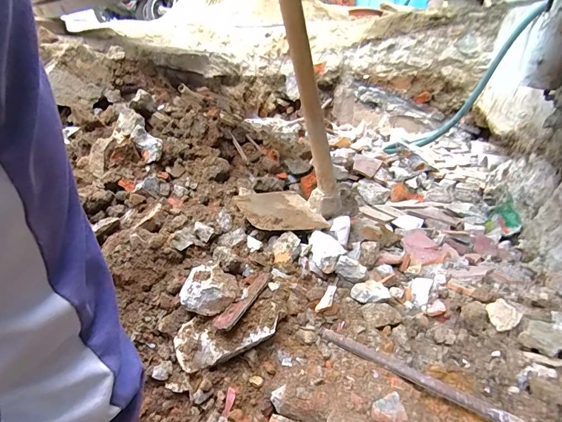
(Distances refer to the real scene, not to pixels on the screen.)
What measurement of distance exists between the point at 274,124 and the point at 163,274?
1.224 metres

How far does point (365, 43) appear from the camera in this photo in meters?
1.579

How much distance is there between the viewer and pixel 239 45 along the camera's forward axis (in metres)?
1.699

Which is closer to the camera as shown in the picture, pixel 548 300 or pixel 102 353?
pixel 102 353

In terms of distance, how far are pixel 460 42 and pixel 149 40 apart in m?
1.427

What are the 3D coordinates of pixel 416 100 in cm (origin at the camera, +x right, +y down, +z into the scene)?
(63.1, -51.6, 159.8)

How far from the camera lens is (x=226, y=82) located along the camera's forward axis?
1498 millimetres

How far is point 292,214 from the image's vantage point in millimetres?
671

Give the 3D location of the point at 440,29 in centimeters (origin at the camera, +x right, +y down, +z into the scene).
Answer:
(67.5, -76.6, 145.0)

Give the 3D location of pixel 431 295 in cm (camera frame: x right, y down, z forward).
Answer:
(24.4, 13.7, 55.5)

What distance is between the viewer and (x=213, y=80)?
142.4 cm

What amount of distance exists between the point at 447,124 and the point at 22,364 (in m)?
1.293

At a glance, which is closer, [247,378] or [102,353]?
[102,353]

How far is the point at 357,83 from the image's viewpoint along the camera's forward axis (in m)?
1.644

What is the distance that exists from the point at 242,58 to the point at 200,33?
1.312ft

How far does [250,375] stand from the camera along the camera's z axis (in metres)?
0.490

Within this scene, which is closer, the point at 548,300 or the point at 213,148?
the point at 548,300

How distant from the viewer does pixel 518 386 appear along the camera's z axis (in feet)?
1.386

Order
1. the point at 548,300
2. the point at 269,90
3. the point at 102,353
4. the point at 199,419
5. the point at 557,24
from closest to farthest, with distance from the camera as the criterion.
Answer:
the point at 102,353 < the point at 199,419 < the point at 548,300 < the point at 557,24 < the point at 269,90

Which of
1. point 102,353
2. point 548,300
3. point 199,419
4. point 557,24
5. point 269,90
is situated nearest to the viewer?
point 102,353

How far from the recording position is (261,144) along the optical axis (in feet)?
3.427

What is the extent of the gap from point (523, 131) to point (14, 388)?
1133mm

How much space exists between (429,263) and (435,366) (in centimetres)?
21.0
